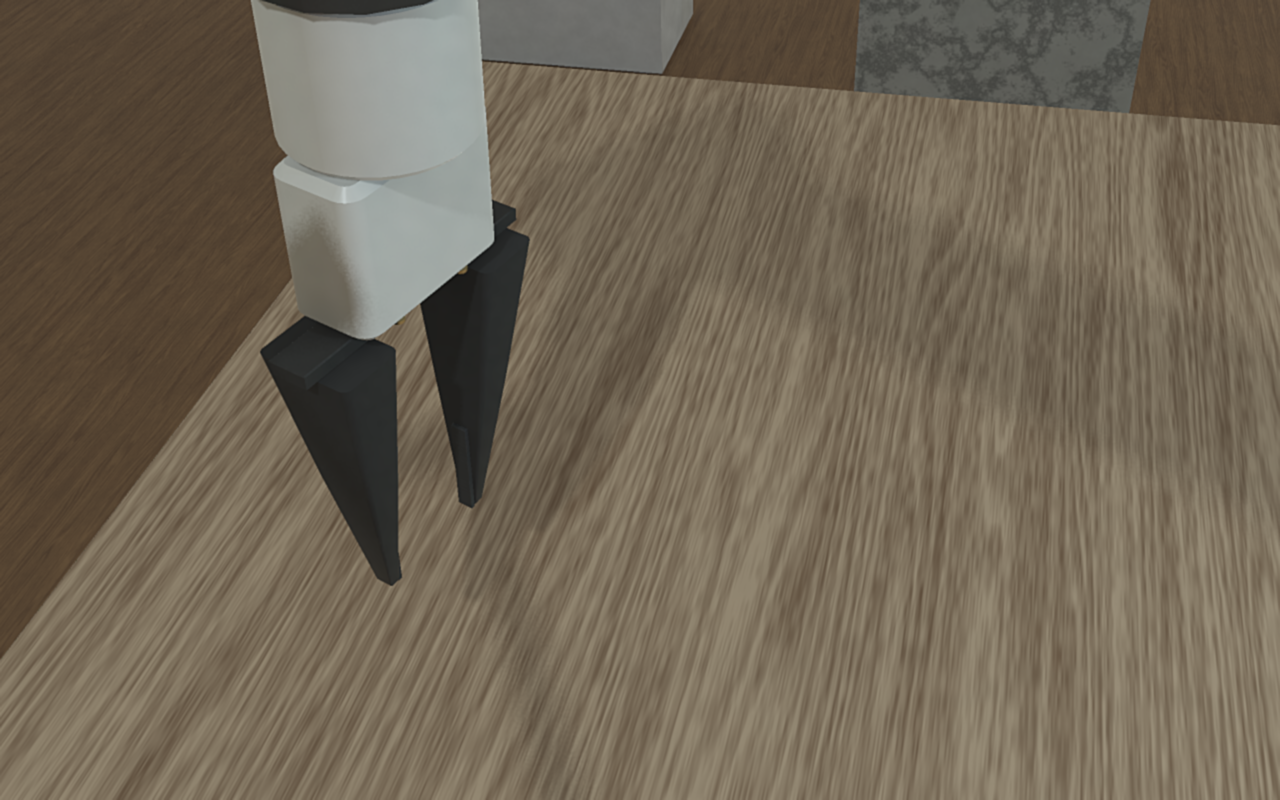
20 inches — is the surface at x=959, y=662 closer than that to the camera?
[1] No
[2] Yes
1
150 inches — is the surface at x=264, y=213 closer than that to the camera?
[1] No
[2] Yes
2
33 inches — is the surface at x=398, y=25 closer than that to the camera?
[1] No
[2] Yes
2
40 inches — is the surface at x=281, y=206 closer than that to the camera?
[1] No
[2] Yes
2
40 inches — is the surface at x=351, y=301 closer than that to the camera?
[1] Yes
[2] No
1
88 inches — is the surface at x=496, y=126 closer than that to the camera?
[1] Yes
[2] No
1
